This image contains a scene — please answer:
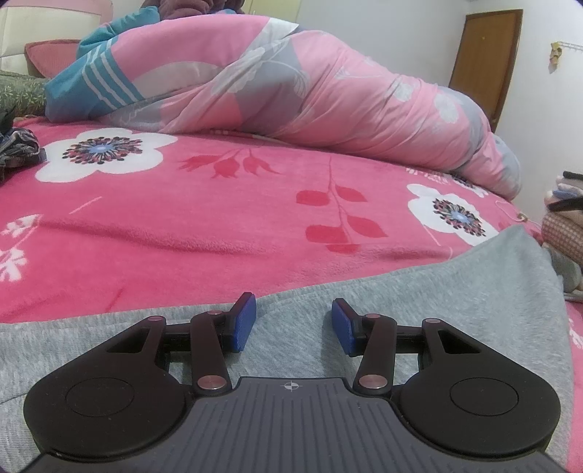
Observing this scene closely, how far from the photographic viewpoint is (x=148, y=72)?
376mm

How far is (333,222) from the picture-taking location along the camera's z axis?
0.305 m

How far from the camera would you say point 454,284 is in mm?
224

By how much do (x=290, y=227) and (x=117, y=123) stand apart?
436 millimetres

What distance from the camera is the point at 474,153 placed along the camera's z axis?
0.695 m

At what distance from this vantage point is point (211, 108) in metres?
0.429

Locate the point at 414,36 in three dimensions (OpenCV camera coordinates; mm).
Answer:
(1124, -1885, 1824)

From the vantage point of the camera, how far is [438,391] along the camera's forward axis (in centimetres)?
5.5

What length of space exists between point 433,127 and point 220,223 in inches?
22.34

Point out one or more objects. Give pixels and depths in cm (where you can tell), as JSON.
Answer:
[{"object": "dark patterned cloth", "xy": [18, 149]}, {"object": "grey garment", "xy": [419, 291], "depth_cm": 20.0}, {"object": "pink flowered bed cover", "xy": [219, 218], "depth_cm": 24.9}]

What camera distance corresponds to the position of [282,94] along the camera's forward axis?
0.439 m

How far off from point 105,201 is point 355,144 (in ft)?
1.543

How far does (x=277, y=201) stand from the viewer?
12.25 inches

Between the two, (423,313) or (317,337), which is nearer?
(317,337)

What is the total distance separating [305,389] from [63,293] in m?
0.159

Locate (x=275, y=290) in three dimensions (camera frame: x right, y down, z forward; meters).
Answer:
(-0.012, 0.034, 0.184)

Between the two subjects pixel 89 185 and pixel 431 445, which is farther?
pixel 89 185

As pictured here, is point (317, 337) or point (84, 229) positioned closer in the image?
point (317, 337)
